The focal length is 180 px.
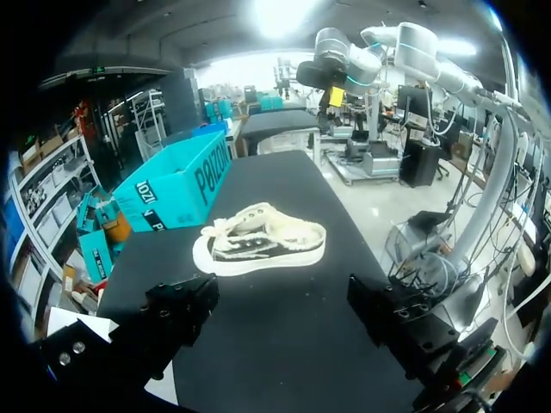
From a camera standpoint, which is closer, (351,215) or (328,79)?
(328,79)

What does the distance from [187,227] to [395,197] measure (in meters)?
1.952

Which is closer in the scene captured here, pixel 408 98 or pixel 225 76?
pixel 408 98

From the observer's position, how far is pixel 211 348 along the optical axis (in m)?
0.215

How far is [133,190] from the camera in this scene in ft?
1.173

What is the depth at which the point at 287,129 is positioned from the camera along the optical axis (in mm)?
1258

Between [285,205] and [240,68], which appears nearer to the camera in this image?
[285,205]

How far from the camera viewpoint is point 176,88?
128.4cm

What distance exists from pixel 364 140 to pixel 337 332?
95.73 inches

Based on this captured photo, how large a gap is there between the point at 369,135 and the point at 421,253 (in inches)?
64.91

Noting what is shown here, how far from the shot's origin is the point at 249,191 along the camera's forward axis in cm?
59.1

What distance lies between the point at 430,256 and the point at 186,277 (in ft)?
3.475

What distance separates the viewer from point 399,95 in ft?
5.114

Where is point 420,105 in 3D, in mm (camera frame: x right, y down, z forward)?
(1560, -1170, 1312)

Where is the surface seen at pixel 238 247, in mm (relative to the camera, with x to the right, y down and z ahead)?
(-71, 62, 299)

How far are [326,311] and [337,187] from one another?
1801mm

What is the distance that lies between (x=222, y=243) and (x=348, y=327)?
0.257 meters

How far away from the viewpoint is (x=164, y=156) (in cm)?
67.2

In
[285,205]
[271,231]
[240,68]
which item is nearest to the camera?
[271,231]

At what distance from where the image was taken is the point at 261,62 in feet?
9.547

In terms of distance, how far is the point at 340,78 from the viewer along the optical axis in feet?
0.989

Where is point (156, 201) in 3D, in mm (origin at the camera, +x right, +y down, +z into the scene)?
(-315, -22, 386)

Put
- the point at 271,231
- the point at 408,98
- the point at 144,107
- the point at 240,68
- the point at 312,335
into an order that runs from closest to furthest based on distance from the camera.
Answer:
the point at 312,335
the point at 271,231
the point at 408,98
the point at 144,107
the point at 240,68
